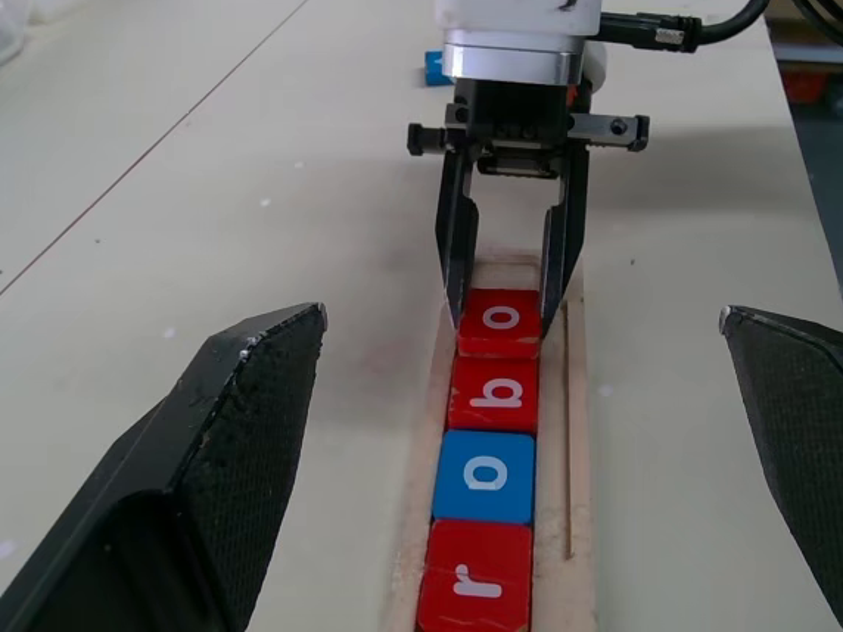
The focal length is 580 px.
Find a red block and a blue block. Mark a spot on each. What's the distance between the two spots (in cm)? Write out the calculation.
Red block: at (476, 579), depth ≈ 16.8 cm
Blue block: at (487, 469), depth ≈ 19.1 cm
Offset across the image ≈ 2.5 cm
Depth offset = 19.1 - 16.8 = 2.3 cm
Distance = sqrt(offset across the image^2 + depth offset^2) = sqrt(2.5^2 + 2.3^2) = 3.4 cm
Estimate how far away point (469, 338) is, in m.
0.224
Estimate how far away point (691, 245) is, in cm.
26.7
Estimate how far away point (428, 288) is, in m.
0.252
